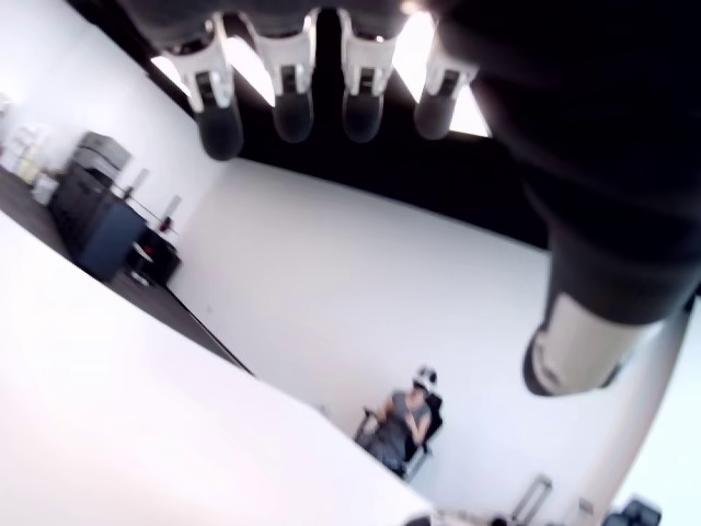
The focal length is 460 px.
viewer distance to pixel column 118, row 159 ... 434 centimetres.
